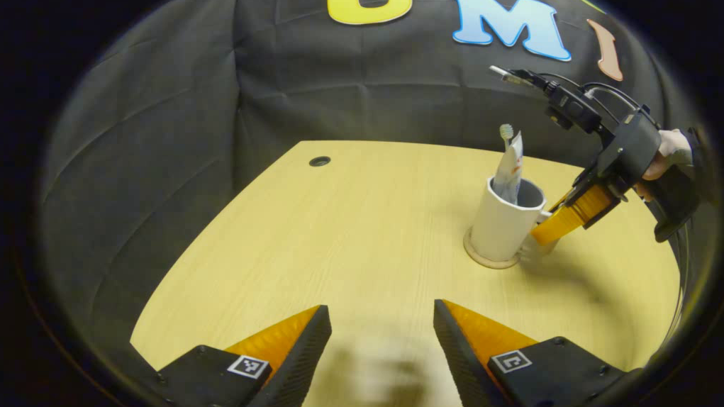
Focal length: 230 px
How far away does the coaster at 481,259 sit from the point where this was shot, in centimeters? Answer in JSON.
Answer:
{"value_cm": 30.2}
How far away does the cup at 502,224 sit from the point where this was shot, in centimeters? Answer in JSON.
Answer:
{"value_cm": 24.8}
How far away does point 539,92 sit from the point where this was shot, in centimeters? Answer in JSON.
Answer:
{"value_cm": 45.7}
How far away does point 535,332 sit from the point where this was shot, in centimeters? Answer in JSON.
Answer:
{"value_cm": 19.1}
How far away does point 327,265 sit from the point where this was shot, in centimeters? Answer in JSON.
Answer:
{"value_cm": 33.6}
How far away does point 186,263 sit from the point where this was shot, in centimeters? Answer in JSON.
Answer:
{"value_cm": 34.6}
